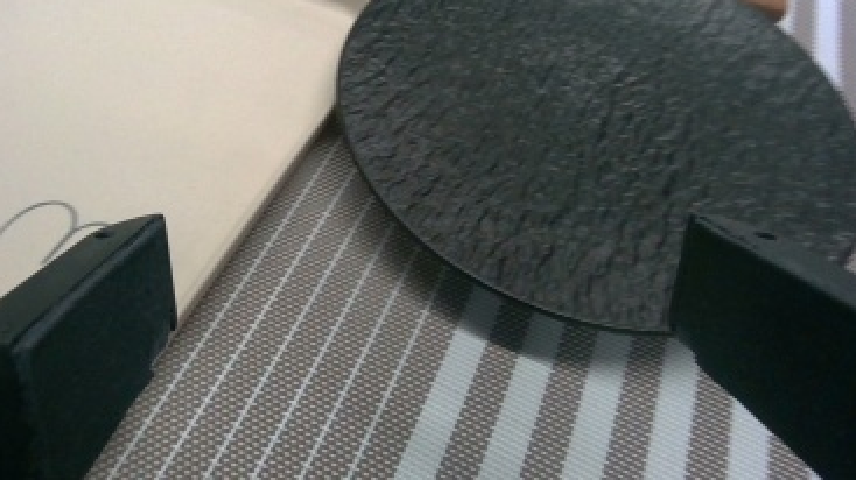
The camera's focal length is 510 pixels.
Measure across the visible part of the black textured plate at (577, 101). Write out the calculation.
True size ≈ 20.4 cm
Edges: (351, 36), (854, 237)
Size in the image = √((854 - 351)² + (237 - 36)²) = 542 px
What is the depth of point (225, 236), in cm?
19.6
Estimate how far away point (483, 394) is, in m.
0.167
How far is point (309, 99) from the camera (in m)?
0.234
